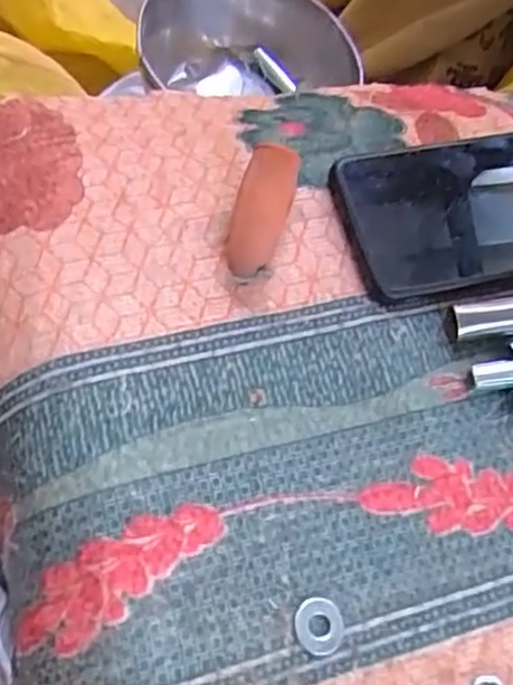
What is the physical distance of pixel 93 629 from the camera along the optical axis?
0.265m

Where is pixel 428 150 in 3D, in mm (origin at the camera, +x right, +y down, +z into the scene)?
(84, -94, 358)

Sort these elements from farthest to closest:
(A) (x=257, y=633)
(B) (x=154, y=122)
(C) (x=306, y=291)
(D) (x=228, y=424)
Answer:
1. (B) (x=154, y=122)
2. (C) (x=306, y=291)
3. (D) (x=228, y=424)
4. (A) (x=257, y=633)

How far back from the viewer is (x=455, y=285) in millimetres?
339

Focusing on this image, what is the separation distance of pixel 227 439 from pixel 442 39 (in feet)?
2.124

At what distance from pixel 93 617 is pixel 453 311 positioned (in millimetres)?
195

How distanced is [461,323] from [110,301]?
0.506 ft

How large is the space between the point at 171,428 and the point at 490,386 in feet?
0.454

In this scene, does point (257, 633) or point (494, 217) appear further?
point (494, 217)

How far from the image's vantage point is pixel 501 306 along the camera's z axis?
1.086 ft

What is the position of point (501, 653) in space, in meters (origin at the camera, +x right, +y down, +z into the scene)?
(0.092, 0.116, 0.291)

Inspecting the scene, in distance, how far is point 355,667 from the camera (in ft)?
0.914

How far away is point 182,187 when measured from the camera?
34.0cm

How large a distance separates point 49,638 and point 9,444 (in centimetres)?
7.5

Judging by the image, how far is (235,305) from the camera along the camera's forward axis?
322mm

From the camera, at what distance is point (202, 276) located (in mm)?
325

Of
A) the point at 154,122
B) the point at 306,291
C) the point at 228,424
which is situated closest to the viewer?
the point at 228,424

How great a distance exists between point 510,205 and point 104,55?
494 mm

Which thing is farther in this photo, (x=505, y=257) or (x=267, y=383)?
(x=505, y=257)

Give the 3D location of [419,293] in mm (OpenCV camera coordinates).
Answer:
(73, -22, 334)

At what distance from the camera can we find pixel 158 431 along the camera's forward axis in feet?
0.964

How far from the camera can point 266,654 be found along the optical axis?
0.272 metres
